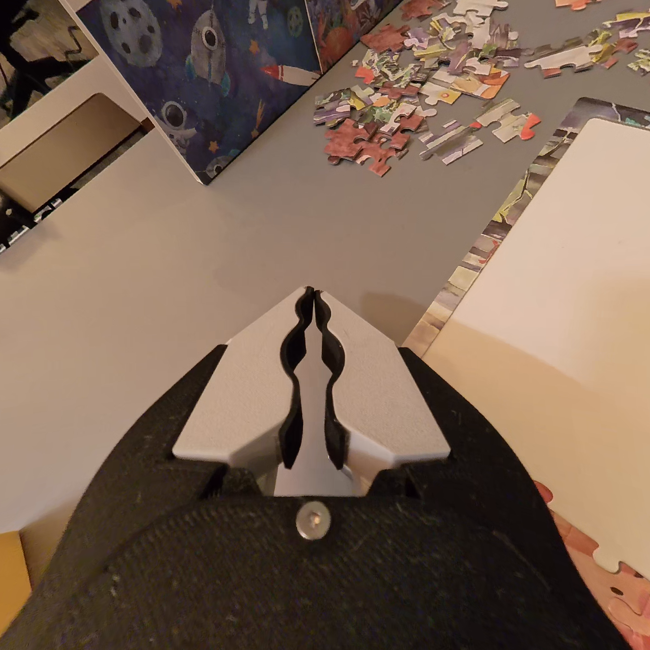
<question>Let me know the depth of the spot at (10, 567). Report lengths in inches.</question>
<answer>6.2 in</answer>
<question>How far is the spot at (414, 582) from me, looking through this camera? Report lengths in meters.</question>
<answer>0.044 m</answer>
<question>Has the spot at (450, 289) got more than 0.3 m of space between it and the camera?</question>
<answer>no</answer>
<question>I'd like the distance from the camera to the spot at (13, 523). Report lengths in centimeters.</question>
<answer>17.5 cm</answer>
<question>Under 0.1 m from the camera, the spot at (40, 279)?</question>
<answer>no</answer>
